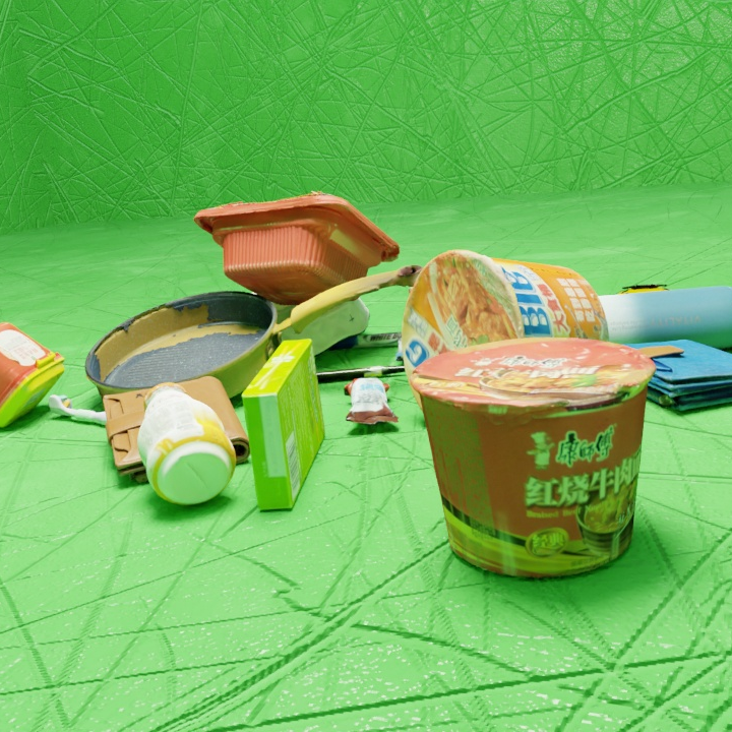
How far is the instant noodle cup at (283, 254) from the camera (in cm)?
99.9
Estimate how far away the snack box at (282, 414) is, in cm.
70.2
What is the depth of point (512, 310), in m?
0.704
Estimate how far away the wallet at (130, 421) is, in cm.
77.7
